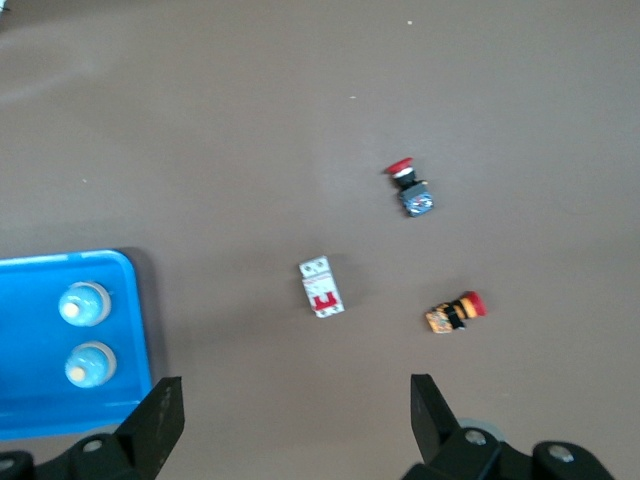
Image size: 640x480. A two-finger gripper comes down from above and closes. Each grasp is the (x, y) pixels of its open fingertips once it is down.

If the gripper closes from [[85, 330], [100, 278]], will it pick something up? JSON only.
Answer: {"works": true}

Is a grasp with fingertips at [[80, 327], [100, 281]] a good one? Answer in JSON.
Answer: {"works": true}

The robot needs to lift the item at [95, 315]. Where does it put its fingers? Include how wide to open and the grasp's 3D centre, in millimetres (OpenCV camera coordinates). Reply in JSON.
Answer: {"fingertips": [[75, 276], [99, 329]], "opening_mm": 85, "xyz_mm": [-341, 89, 558]}

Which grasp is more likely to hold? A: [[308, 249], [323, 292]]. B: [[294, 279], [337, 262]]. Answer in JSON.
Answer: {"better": "B", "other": "finger_hits_object"}

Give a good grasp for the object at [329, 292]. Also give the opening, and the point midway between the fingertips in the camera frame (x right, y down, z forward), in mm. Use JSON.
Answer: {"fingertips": [[299, 288], [340, 274]], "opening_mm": 58, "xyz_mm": [-3, 55, 528]}

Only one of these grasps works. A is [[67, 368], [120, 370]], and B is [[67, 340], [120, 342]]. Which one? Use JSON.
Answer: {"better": "A", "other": "slips"}

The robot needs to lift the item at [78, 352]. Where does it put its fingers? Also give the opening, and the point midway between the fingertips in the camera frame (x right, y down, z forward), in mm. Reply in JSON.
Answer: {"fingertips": [[76, 340], [110, 386]], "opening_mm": 84, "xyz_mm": [-337, 180, 566]}

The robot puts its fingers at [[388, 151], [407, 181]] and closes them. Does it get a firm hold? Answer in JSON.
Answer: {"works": false, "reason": "finger_hits_object"}

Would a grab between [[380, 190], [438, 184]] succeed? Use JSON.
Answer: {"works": true}

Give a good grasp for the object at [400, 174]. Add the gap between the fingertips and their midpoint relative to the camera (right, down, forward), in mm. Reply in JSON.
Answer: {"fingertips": [[390, 196], [429, 178]], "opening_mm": 59, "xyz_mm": [124, -76, 546]}

